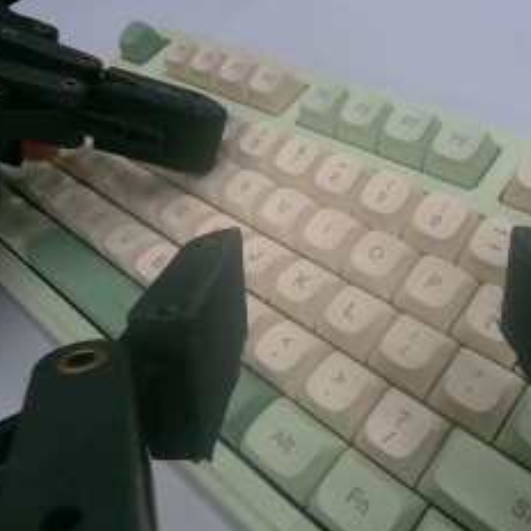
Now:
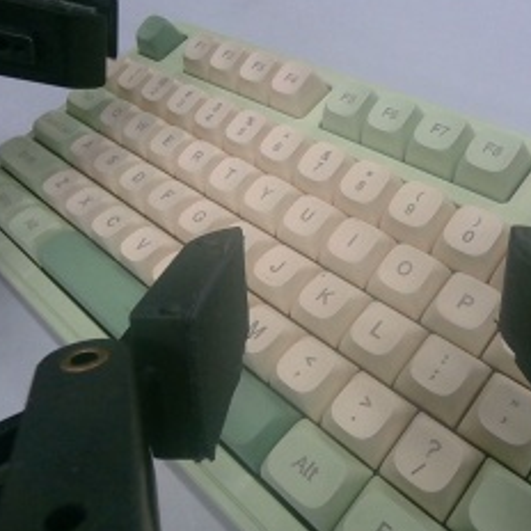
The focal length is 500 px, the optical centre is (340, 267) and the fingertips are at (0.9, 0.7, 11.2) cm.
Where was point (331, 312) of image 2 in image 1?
[306, 295]
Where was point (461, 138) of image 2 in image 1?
[429, 130]
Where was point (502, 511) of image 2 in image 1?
[468, 474]
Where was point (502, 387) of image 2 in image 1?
[468, 361]
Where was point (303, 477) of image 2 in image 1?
[280, 449]
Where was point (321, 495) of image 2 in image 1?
[297, 465]
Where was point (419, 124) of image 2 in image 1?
[390, 118]
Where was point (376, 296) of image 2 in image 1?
[350, 280]
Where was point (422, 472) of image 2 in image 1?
[392, 440]
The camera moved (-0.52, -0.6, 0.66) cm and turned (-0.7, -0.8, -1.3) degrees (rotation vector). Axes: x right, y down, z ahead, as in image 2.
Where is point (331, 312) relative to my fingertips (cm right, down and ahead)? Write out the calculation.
Match in image 1: (306, 295)
Lens distortion: small
Corrected for the turn = (306, 295) rotated by (0.7, 0.8, 1.3) degrees = (312, 288)
Disparity in y = 288 - 312 = -24 px
Pixels from centre = 288 - 267 = 21 px
Depth = (focal length · move down - pixels from centre · move ahead) / disparity = (500 · (-0.6) - 21 · 0.66) / (-24) = (-300 - 13.86) / (-24) = -313.86 / (-24) = 13.1 cm
Right of the camera = (x - centre x) · depth / focal length = (331 - 340) · 13.1 / 500 = -0.2 cm
Down from the camera = (y - centre y) · depth / focal length = (312 - 267) · 13.1 / 500 = 1.2 cm
From the fingertips = (right, down, depth) - fingertips = (-0.2, 1.2, 13.1) - (0.9, 0.7, 11.2) = (-1.1, 0.5, 1.9) cm
Between the fingers? no
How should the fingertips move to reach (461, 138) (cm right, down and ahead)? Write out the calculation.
Match in image 1: (429, 130)
Lens distortion: small
Corrected for the turn = (429, 130) rotated by (0.7, 0.8, 1.3) degrees = (440, 125)
Disparity in x = 440 - 461 = -21 px
Pixels from centre = 440 - 340 = 100 px
Depth = (focal length · move right - pixels from centre · move ahead) / disparity = (500 · (-0.52) - 100 · 0.66) / (-21) = (-260 - 66) / (-21) = -326 / (-21) = 15.5 cm
Right of the camera = (x - centre x) · depth / focal length = (461 - 340) · 15.5 / 500 = 3.8 cm
Down from the camera = (y - centre y) · depth / focal length = (138 - 267) · 15.5 / 500 = -4.0 cm
From the fingertips = (right, down, depth) - fingertips = (3.8, -4.0, 15.5) - (0.9, 0.7, 11.2) = (2.9, -4.7, 4.3) cm
Between the fingers? no
